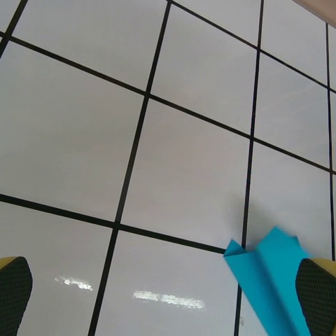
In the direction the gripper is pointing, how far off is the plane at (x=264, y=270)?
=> Approx. 8.6 centimetres.
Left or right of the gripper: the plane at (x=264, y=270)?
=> Right, judging by the image.
